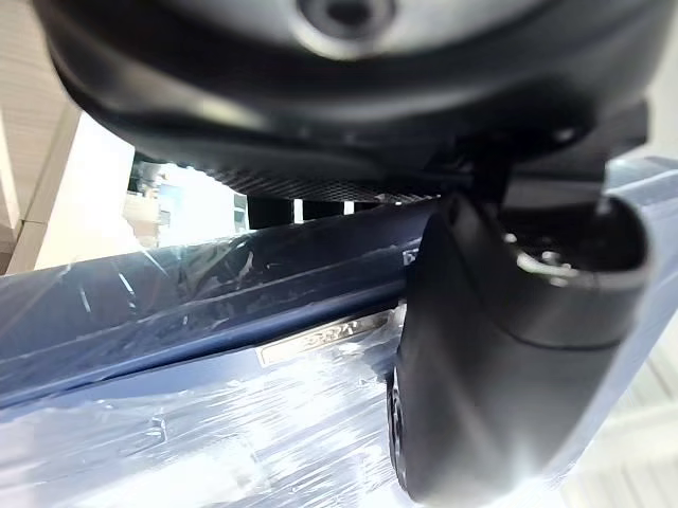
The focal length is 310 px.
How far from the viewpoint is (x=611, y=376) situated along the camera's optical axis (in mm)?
117

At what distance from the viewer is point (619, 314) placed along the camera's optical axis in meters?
0.043

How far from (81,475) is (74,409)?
0.025 m

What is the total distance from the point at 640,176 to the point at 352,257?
96mm

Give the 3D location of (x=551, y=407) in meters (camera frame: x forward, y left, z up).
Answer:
(0.051, -0.032, -0.022)

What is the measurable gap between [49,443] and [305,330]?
58 millimetres

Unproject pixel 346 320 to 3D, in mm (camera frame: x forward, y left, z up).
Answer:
(75, 1, -12)

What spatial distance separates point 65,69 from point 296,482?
0.124 meters

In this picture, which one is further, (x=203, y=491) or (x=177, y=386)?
(x=203, y=491)

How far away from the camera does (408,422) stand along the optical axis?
7.1 cm

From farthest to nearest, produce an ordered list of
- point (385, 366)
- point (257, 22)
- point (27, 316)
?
point (385, 366) > point (27, 316) > point (257, 22)

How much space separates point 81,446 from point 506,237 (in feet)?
0.309

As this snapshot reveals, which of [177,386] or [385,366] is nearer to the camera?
[177,386]

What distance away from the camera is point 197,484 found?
3.64 inches

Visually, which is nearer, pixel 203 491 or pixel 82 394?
pixel 82 394

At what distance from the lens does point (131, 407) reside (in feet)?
0.217

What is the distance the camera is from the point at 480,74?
4.2cm

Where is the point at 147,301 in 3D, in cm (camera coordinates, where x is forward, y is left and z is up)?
(6.4, 4.1, -0.6)

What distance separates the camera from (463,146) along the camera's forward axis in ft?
0.162

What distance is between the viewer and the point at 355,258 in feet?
0.248

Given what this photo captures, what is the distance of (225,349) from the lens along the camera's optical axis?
66 mm

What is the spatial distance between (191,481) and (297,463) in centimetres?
3.1

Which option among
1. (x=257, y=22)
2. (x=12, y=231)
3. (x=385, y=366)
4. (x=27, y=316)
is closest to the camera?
(x=257, y=22)
